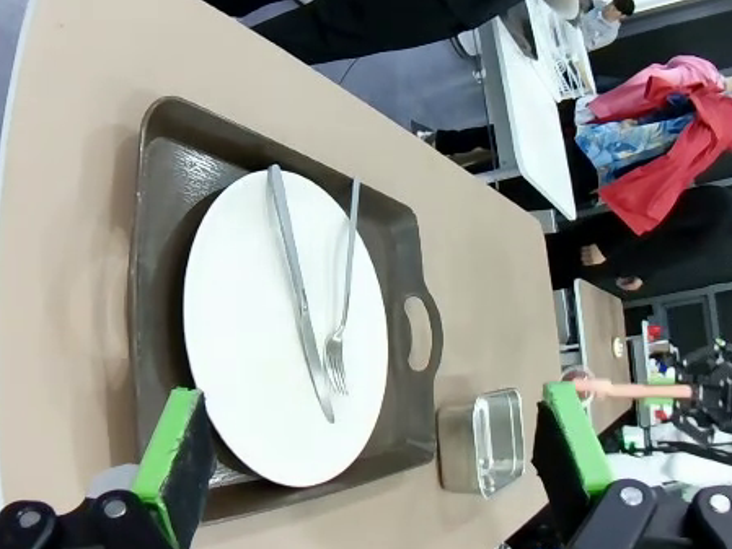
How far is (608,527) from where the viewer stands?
0.290 feet

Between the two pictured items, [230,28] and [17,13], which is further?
[17,13]

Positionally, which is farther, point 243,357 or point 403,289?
point 403,289

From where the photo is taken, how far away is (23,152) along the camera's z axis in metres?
0.308

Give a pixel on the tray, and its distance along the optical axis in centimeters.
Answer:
[163,186], 40.2 centimeters

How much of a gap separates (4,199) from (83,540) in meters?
0.274

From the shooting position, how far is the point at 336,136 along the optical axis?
2.012 feet

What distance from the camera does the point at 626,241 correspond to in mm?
2017

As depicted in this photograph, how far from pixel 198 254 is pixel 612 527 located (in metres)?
0.344

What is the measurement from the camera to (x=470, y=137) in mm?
2941

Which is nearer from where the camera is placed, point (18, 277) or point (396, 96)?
point (18, 277)

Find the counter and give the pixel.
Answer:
(75,163)

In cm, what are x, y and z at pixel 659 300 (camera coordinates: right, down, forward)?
(243.3, 24.3, 451.1)

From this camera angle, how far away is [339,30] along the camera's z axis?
1241mm

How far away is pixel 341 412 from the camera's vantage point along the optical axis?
1.694 feet

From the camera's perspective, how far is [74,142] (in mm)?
341

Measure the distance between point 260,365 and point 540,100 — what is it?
1.440 meters

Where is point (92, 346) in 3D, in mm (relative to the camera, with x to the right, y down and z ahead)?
(-167, 46, 335)

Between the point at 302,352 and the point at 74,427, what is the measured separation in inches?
8.35
